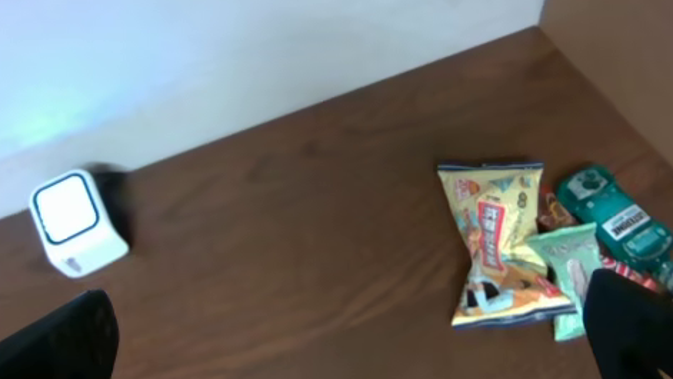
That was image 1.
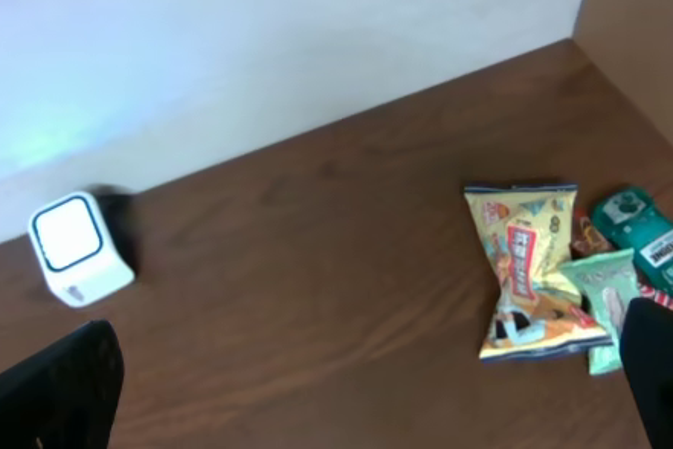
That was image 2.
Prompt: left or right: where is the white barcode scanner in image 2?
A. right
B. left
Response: B.

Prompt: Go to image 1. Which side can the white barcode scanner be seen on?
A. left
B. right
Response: A.

